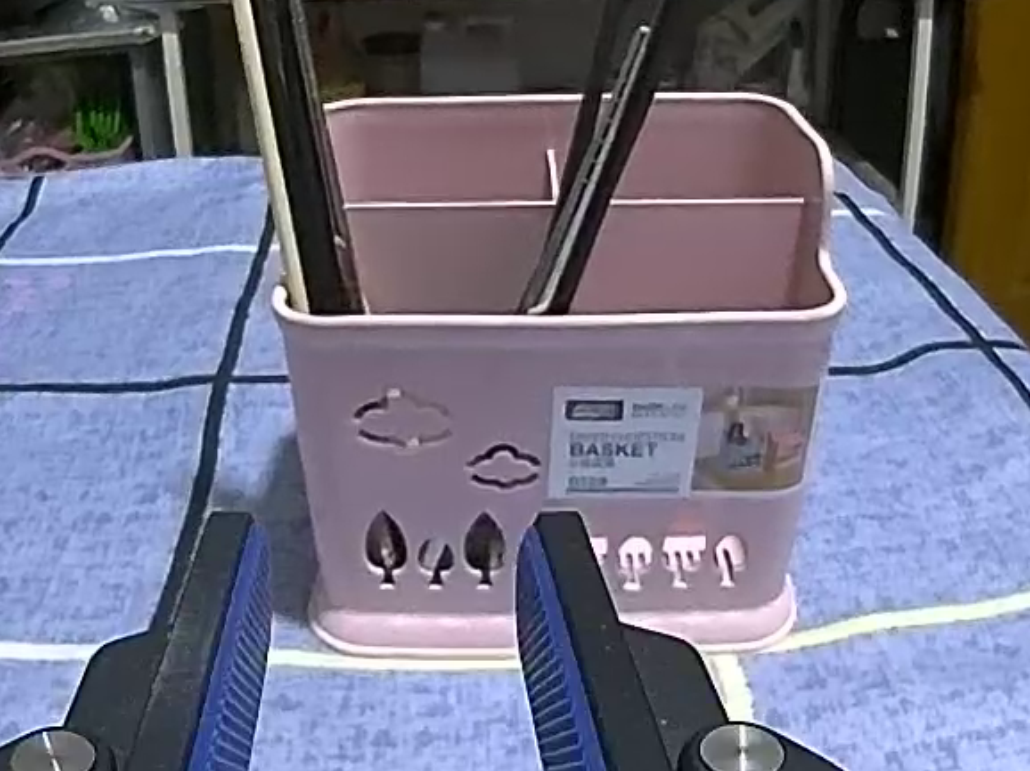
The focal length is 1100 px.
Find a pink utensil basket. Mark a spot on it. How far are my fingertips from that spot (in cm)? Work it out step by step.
Where the fingertips would meet: pixel (390, 580), depth ~ 12.9 cm
Pink utensil basket: pixel (663, 410), depth ~ 23.9 cm
Forward = object depth - fingertip depth = 23.9 - 12.9 = 11.0 cm
Right of the fingertips ~ 6.2 cm
Down from the fingertips ~ -0.7 cm
Straight-line distance = sqrt(forward**2 + right**2 + down**2) = sqrt(11.0**2 + 6.2**2 + (-0.7)**2) = 12.6 cm
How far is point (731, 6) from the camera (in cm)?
133.4
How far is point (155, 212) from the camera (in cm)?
57.4
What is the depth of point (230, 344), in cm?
43.2
